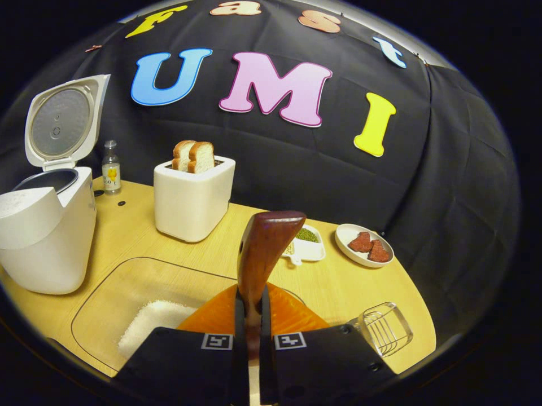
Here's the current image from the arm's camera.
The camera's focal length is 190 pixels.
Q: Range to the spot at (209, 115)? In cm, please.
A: The depth is 52.8cm.
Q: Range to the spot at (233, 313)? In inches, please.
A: That's 3.5in.
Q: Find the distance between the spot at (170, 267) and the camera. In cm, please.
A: It's about 26.0cm away.
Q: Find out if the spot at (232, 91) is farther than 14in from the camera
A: Yes.
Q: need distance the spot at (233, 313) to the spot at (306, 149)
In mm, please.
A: Approximately 614mm.
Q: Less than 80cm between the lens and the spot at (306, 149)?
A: Yes.
